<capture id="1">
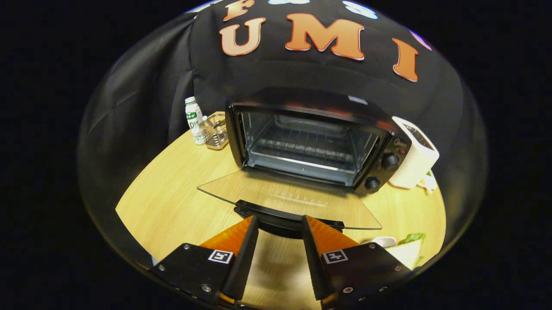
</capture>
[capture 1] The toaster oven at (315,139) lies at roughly 37.4cm from the camera.
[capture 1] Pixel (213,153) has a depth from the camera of 39.3cm.
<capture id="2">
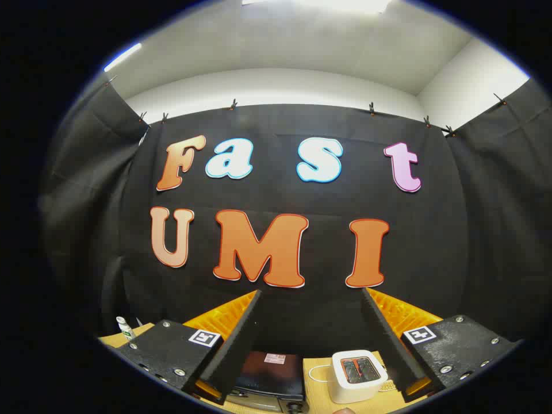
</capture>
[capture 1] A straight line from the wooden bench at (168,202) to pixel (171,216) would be 4.9cm long.
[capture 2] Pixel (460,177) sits 57.2cm from the camera.
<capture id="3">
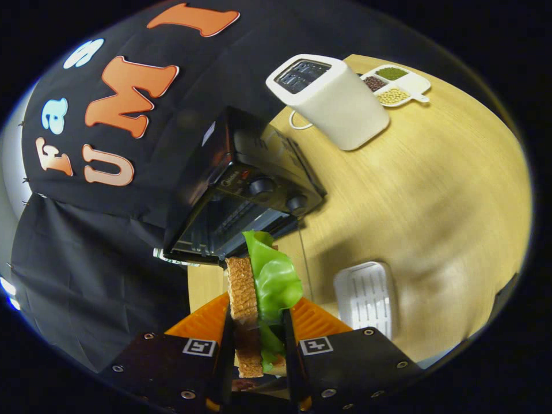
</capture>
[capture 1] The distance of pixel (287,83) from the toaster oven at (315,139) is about 42.4cm.
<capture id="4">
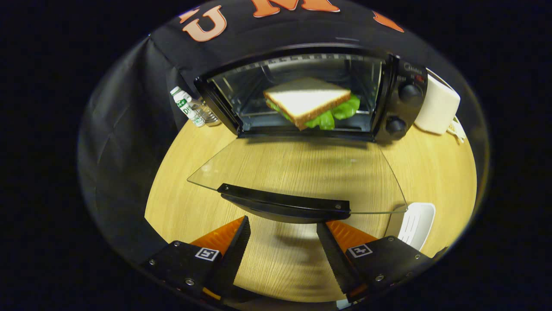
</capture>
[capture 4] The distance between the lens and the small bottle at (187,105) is 33.2cm.
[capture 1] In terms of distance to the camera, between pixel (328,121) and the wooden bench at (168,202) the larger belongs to the wooden bench at (168,202).
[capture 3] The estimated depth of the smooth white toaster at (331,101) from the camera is 20.8cm.
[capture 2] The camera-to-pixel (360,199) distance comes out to 63.7cm.
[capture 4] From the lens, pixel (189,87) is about 70.8cm away.
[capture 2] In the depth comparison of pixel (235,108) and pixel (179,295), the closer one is pixel (179,295).
